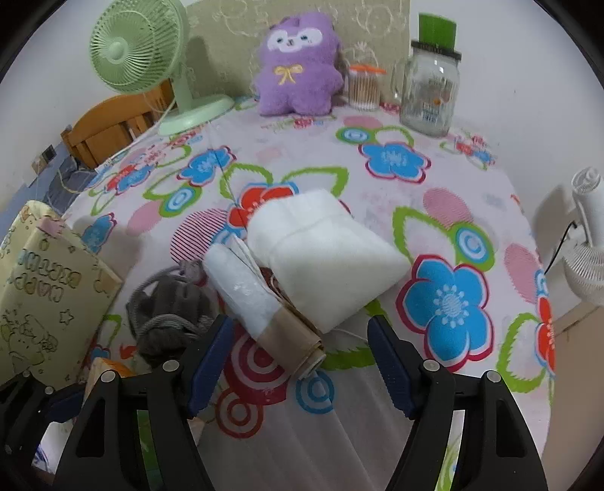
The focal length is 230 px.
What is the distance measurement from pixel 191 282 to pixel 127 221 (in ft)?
0.519

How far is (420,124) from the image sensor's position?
255 mm

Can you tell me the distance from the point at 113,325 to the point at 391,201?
260mm

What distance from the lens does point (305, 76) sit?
263mm

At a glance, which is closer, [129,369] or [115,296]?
[129,369]

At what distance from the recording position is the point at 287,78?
26.7 centimetres

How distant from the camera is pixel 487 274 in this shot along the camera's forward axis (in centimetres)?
13.9

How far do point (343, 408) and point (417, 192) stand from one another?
18.9cm

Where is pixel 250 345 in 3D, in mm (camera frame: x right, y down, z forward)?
(-29, 51, 129)

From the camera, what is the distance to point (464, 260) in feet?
0.488

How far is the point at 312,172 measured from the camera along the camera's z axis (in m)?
0.219

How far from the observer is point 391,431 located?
0.093m

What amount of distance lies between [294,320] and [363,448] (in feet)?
0.270

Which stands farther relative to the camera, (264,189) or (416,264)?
(264,189)

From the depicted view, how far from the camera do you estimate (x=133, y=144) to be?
1.194 ft

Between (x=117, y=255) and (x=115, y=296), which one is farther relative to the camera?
(x=117, y=255)

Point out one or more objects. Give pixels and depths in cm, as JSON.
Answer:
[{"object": "plastic roll", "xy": [264, 306], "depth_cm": 12.1}]

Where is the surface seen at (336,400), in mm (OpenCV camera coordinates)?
(19, 76, 107)
